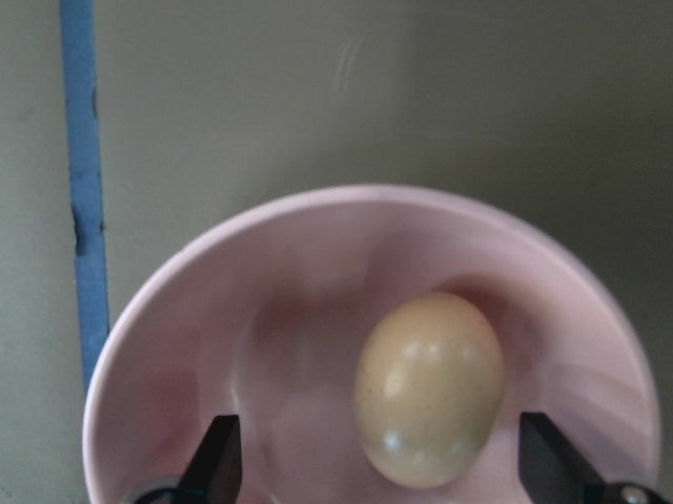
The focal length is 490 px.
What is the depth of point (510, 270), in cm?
12.0
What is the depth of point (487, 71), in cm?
14.6
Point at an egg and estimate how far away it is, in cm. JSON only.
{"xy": [431, 368], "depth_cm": 13.0}
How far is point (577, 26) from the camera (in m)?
0.143
